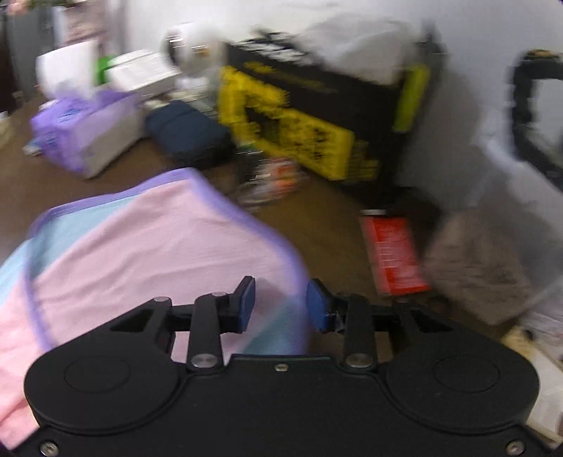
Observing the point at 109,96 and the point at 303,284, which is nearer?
the point at 303,284

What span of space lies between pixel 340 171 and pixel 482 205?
12.0 centimetres

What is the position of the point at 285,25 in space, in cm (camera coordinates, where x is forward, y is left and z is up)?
(21.7, -0.2, 20.6)

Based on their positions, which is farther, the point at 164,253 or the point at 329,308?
the point at 164,253

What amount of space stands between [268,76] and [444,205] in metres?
0.21

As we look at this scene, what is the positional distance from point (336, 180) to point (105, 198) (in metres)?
0.21

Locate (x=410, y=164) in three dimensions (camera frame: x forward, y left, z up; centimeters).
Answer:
(23.7, -12.7, 5.8)

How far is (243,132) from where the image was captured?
256 millimetres

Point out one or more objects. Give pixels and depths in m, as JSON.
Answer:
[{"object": "red packet", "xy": [392, 253], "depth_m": 0.187}, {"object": "navy pouch", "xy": [188, 132], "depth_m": 0.236}]

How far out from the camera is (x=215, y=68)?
301 millimetres

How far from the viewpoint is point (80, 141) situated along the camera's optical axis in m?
0.19

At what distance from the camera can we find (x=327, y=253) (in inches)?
7.39

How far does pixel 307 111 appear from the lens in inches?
7.49

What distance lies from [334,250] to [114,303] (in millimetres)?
159

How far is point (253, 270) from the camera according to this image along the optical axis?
0.17m

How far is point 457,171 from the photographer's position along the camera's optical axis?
0.21 m

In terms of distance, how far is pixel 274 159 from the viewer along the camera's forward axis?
0.24 m

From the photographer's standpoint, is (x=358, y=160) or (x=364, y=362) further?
(x=358, y=160)
